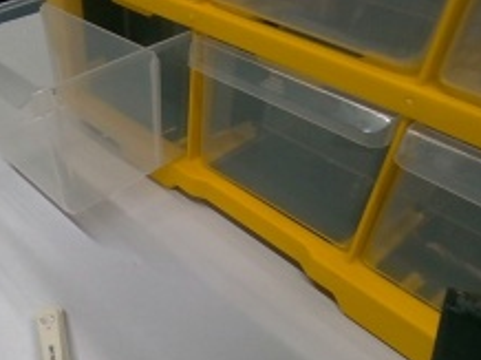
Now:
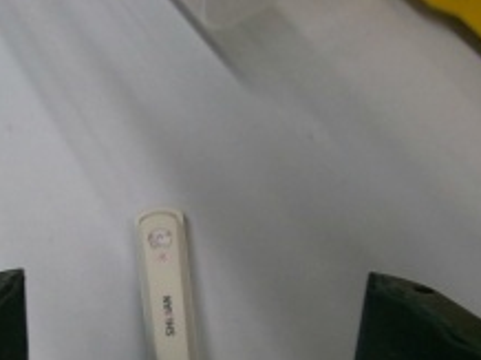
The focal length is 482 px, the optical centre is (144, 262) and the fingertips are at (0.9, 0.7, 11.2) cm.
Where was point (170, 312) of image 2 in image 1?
[53, 352]
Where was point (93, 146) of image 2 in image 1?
[8, 281]
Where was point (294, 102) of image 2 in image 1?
[125, 248]
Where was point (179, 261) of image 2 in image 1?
[59, 329]
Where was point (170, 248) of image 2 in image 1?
[53, 323]
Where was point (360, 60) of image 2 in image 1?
[160, 224]
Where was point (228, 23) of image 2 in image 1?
[81, 209]
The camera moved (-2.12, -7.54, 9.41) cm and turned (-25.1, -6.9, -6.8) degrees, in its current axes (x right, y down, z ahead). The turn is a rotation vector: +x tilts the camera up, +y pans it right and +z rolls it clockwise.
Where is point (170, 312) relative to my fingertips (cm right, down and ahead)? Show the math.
In image 1: (53, 352)
Lens distortion: small
Without the rotation = (53, 352) rotated by (25.1, 6.9, 6.8) degrees = (114, 129)
Disparity in y = 129 - 312 = -183 px
Pixels from centre = 129 - 262 = -133 px
Depth = (focal length * move down - pixels from centre * move ahead) / disparity = (482 * (-7.54) - (-133) * 9.41) / (-183) = (-3634.28 - (-1251.53)) / (-183) = -2382.75 / (-183) = 13.0 cm
Right of the camera = (x - centre x) * depth / focal length = (170 - 144) * 13.0 / 482 = 0.7 cm
Down from the camera = (y - centre y) * depth / focal length = (312 - 262) * 13.0 / 482 = 1.3 cm
From the fingertips = (right, down, depth) - fingertips = (0.7, 1.3, 13.0) - (0.9, 0.7, 11.2) = (-0.2, 0.6, 1.8) cm
Is that point where the fingertips would close? maybe
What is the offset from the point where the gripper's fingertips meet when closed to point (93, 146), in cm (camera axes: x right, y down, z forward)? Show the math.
In image 1: (8, 281)
Lens distortion: small
Without the rotation = (8, 281) rotated by (25.1, 6.9, 6.8) degrees = (72, 47)
Disparity in y = 47 - 146 = -99 px
Pixels from centre = 47 - 262 = -215 px
Depth = (focal length * move down - pixels from centre * move ahead) / disparity = (482 * (-7.54) - (-215) * 9.41) / (-99) = (-3634.28 - (-2023.15)) / (-99) = -1611.13 / (-99) = 16.3 cm
Right of the camera = (x - centre x) * depth / focal length = (93 - 144) * 16.3 / 482 = -1.7 cm
Down from the camera = (y - centre y) * depth / focal length = (146 - 262) * 16.3 / 482 = -3.9 cm
From the fingertips = (right, down, depth) - fingertips = (-1.7, -3.9, 16.3) - (0.9, 0.7, 11.2) = (-2.6, -4.6, 5.1) cm
Is that point where the fingertips would close? no
